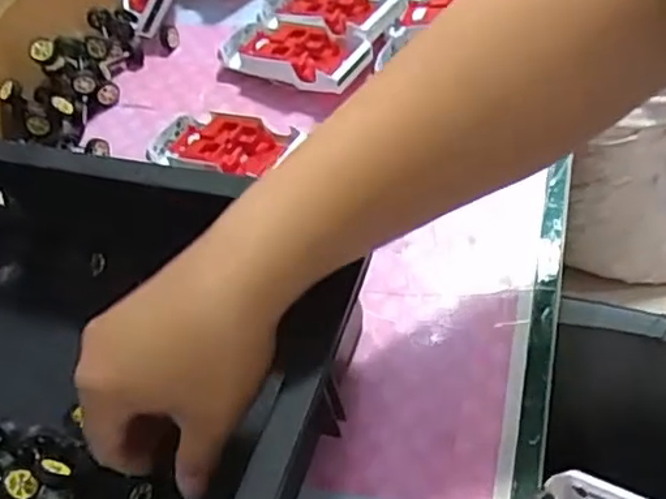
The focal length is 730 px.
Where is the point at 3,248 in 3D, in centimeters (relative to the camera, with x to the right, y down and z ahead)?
(-22.6, -0.1, 52.1)

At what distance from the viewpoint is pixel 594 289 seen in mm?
1237

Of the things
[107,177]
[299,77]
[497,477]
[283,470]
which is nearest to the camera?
[283,470]

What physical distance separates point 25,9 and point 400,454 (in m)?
0.55

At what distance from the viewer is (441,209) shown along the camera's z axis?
347 mm

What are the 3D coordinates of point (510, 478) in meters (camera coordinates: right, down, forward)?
(0.093, 0.120, 0.376)

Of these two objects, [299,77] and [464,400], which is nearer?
[464,400]

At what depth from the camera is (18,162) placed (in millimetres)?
455

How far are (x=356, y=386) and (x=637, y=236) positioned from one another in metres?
0.86

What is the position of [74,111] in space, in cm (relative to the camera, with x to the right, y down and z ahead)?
(-20.1, -10.8, 58.7)

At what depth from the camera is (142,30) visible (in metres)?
0.64

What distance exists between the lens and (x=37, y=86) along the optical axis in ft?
1.99

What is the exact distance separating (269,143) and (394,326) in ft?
0.55

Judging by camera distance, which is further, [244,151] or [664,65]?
[244,151]

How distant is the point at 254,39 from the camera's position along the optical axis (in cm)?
61.1

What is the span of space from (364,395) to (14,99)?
365mm

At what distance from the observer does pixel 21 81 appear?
0.60m

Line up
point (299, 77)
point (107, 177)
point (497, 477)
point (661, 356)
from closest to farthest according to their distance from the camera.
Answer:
point (497, 477) → point (107, 177) → point (661, 356) → point (299, 77)

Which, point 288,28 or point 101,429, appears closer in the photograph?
point 101,429

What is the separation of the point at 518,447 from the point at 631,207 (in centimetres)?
80.8

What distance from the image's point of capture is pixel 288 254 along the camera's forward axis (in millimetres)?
326

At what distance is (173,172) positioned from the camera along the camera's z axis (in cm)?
41.8

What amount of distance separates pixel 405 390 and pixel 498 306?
0.252ft
